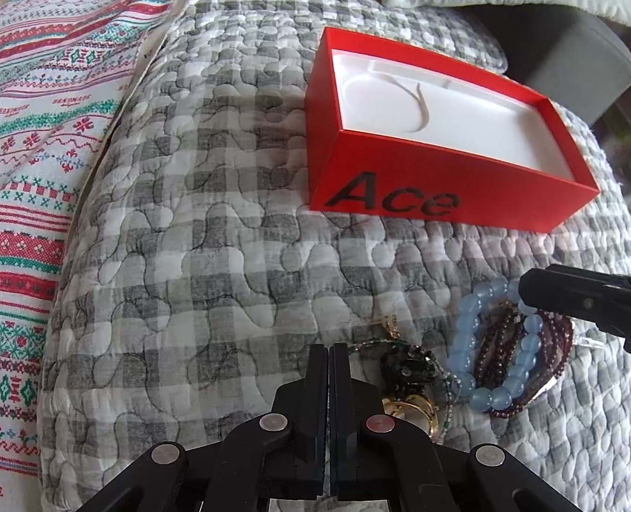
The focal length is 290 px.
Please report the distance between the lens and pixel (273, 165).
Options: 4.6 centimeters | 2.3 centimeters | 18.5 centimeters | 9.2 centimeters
18.5 centimeters
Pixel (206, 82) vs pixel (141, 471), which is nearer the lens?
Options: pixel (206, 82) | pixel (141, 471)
pixel (141, 471)
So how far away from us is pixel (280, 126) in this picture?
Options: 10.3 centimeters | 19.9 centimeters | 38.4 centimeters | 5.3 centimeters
19.9 centimeters
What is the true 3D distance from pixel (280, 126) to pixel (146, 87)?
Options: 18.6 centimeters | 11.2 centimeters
11.2 centimeters
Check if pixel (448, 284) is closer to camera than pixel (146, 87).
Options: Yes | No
Yes
